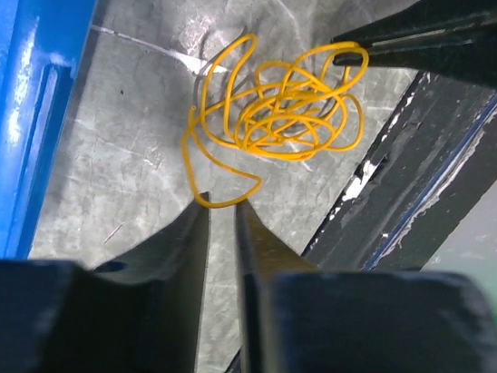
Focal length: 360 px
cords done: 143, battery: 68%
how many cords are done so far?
143 cords are done so far.
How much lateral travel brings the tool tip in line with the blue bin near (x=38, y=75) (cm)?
left 4.4
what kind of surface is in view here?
a scuffed grey surface
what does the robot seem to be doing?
it seems to be handling or untangling a yellow cord.
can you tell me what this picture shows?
a tangled yellow cord lies on a worn grey surface between dark gripper fingers and another black pointed tool, with a blue plastic object at the left edge.
